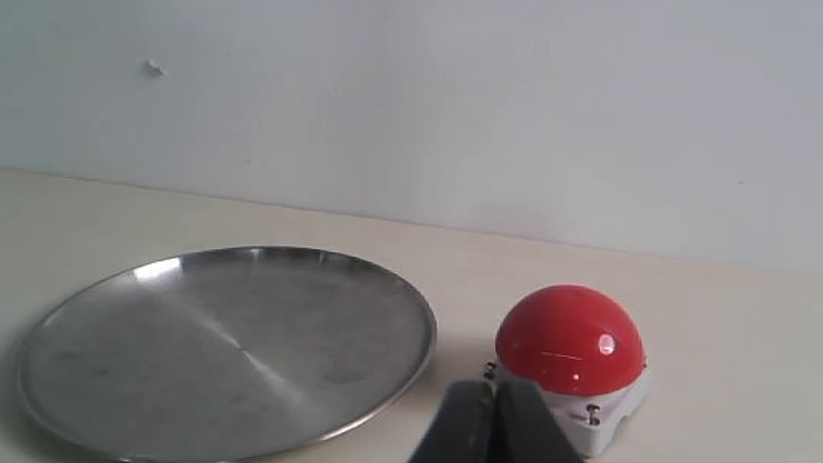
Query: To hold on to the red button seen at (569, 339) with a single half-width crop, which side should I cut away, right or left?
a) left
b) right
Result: a) left
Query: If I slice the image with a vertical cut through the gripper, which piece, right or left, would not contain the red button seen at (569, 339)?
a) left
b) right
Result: a) left
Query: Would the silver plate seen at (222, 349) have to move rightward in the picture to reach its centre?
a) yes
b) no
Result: a) yes
